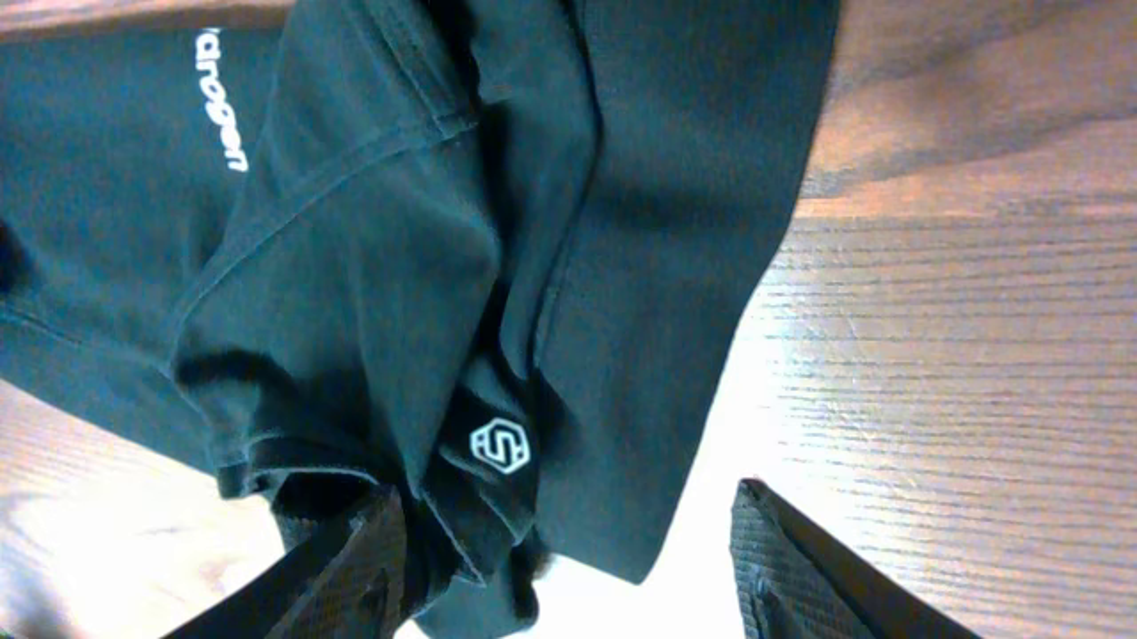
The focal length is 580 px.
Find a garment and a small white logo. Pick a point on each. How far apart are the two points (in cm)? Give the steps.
Garment: at (397, 222), depth ~ 18.5 cm
Small white logo: at (500, 444), depth ~ 18.5 cm
Difference in the image plane ~ 7.9 cm
Depth difference = 18.5 - 18.5 = 0.0 cm
Straight-line distance = sqrt(difference in the image plane**2 + depth difference**2) = sqrt(7.9**2 + 0.0**2) = 7.9 cm
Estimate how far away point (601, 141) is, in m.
0.164
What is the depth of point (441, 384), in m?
0.176
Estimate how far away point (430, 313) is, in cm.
18.2
